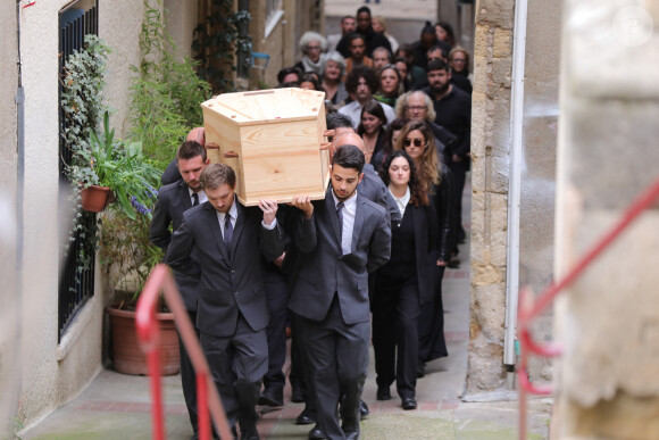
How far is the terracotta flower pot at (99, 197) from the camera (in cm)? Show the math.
Opposite edges: (80, 196), (113, 196)
Real size ≈ 21.7 cm
Size in the image = 113 − 80 = 33 px
Focal length ≈ 2230 px
Distance from the camera = focal length × real size / size in the image = 2230 × 21.7 / 33 = 1466.4 cm
